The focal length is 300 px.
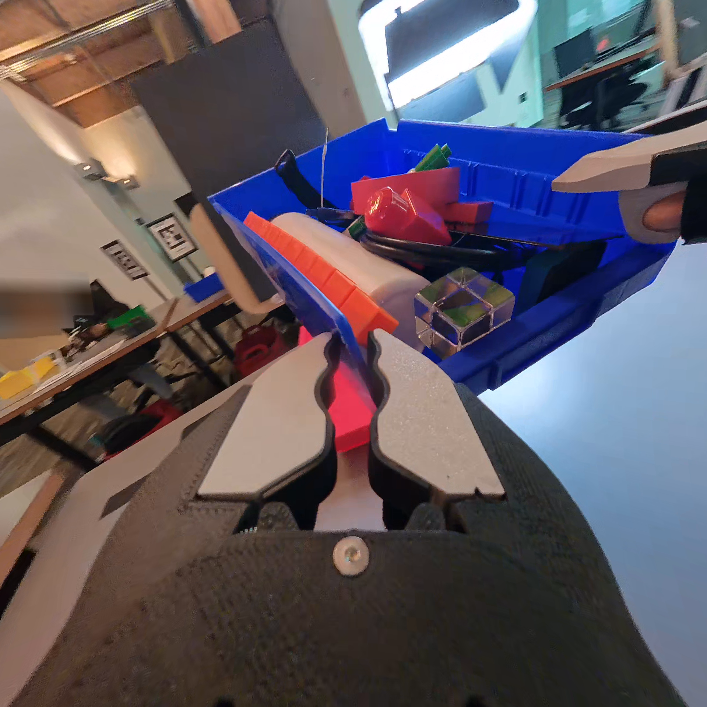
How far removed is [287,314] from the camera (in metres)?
2.464

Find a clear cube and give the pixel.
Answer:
(464, 306)

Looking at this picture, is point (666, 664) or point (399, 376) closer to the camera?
point (399, 376)

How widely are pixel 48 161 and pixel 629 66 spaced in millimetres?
5642

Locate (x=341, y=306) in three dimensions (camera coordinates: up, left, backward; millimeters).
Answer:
(24, 6, -150)

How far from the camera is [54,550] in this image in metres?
0.516

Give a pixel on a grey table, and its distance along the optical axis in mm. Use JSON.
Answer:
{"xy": [612, 421], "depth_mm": 311}

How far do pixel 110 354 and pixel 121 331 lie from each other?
0.454 feet

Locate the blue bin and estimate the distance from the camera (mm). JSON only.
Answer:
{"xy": [555, 325], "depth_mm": 154}

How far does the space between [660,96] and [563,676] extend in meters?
5.924

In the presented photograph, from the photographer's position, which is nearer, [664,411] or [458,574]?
[458,574]

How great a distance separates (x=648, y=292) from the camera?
0.423 m

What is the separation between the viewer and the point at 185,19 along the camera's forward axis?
1.007 m

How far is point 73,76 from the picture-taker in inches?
155.54

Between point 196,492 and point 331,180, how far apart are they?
35.0cm

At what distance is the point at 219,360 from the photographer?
2852mm

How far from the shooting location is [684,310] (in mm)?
377

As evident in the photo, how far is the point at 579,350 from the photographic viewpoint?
15.59 inches

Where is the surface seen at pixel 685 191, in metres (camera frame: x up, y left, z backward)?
(0.082, -0.168, -0.150)

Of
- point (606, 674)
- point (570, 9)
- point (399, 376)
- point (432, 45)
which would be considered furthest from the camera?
point (570, 9)
